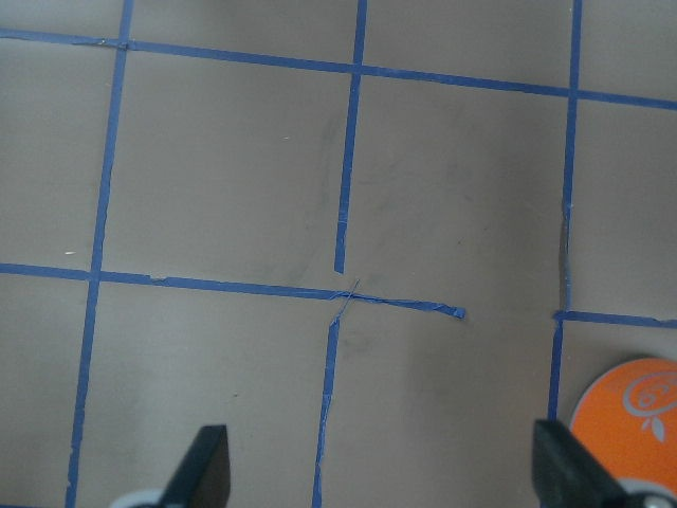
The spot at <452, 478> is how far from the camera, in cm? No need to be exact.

~51 cm

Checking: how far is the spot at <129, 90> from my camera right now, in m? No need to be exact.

~0.50 m

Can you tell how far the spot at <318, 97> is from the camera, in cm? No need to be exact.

~51 cm

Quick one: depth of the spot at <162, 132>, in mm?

~503 mm

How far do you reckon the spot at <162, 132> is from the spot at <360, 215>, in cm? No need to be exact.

~22 cm

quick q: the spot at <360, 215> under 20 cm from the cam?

No

